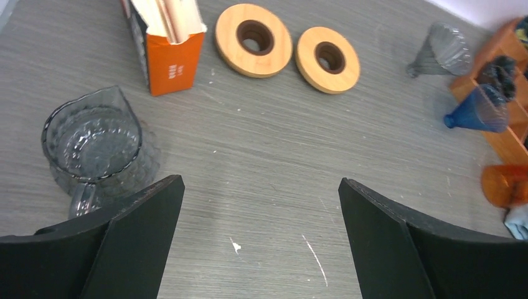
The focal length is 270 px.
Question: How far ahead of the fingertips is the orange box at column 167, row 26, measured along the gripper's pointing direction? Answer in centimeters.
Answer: 15.8 centimeters

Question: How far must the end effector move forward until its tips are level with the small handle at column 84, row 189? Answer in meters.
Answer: 0.042 meters

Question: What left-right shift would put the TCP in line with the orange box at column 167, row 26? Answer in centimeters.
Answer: Left 8.4 centimeters

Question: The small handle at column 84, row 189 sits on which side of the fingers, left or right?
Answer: Left

